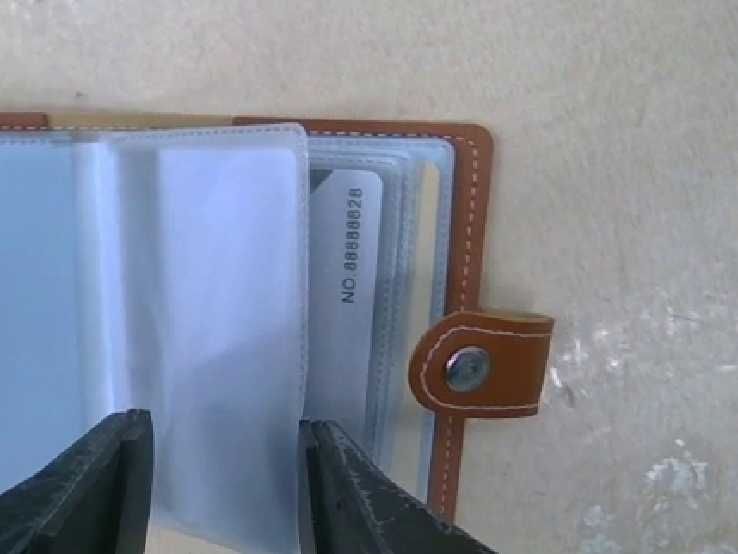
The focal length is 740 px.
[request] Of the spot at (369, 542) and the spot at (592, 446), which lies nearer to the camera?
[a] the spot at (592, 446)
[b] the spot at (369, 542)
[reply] [b] the spot at (369, 542)
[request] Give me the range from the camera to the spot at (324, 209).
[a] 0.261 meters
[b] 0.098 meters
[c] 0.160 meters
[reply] [c] 0.160 meters
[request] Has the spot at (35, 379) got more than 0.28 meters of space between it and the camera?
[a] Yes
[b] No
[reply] [b] No
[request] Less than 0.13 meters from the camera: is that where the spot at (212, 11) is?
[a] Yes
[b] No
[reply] [b] No
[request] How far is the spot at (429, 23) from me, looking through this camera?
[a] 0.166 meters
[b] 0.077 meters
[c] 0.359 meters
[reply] [a] 0.166 meters
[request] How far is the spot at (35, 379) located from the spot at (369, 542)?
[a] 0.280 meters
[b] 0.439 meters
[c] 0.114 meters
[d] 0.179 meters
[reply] [c] 0.114 meters
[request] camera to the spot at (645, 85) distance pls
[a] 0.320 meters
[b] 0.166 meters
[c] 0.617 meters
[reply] [b] 0.166 meters
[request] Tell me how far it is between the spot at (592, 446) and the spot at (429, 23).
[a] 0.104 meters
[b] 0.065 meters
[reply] [a] 0.104 meters
